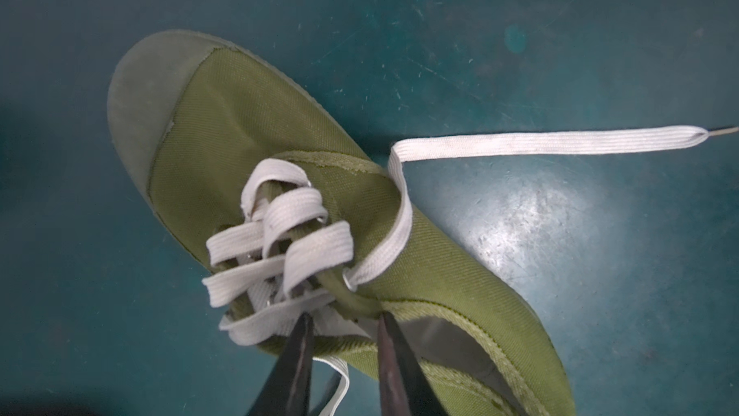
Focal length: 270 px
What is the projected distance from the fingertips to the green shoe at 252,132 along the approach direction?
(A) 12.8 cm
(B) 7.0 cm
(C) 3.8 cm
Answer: (B)
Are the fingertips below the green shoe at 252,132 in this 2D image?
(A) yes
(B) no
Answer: (A)
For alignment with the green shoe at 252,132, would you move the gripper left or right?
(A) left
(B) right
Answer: (A)
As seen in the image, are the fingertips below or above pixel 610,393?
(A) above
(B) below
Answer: (A)
